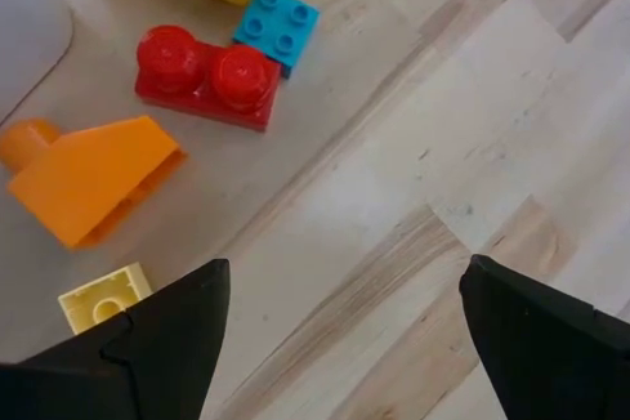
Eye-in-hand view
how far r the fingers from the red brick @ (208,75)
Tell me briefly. Approximately 117 mm.
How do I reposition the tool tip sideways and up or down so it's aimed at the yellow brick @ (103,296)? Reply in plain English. Needs 100 mm to the left and 46 mm down to point at the yellow brick @ (103,296).
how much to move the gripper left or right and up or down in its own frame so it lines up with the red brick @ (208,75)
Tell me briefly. Go 54 mm to the left and 45 mm up.
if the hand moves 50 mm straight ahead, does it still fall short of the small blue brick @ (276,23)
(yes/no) Yes.
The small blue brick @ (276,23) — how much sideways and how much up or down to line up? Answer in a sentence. 25 mm to the left and 67 mm up should do it.
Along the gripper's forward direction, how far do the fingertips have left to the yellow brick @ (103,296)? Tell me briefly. 60 mm or so.
